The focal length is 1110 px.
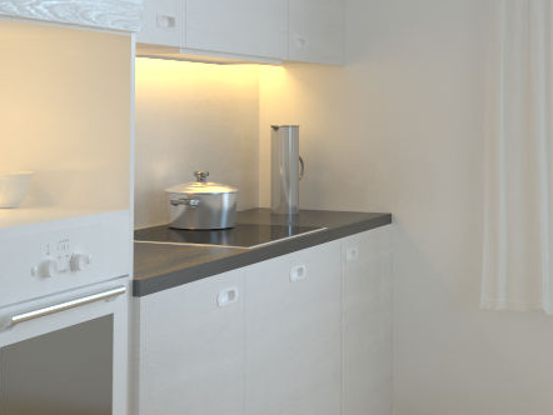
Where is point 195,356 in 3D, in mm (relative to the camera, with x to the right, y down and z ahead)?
(-214, 389, 3019)

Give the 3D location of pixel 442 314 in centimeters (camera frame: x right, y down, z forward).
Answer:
(65, 41, 451)

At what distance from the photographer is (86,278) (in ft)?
8.36

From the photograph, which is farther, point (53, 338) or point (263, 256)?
point (263, 256)

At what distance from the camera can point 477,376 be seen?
448 centimetres

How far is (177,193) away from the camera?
3825mm

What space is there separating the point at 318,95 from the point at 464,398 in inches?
52.3

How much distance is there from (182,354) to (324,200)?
5.99 ft

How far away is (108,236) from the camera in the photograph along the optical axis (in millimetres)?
2622

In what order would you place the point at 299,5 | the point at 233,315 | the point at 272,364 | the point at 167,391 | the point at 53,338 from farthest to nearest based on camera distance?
the point at 299,5
the point at 272,364
the point at 233,315
the point at 167,391
the point at 53,338

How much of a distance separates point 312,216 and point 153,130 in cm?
79

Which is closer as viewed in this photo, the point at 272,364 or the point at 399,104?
the point at 272,364

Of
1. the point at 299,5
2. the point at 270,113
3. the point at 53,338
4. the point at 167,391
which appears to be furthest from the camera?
the point at 270,113

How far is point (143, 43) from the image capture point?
3.10 metres

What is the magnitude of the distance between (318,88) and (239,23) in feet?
3.44

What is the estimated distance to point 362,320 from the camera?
425 centimetres

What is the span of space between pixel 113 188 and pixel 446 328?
2146mm

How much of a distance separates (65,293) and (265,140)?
2369 millimetres

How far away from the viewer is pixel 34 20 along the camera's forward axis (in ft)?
7.56

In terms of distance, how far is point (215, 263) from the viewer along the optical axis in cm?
310

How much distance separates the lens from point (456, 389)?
4514 millimetres

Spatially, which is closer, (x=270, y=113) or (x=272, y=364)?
(x=272, y=364)

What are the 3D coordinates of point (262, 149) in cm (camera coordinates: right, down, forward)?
(-6, -25, 477)
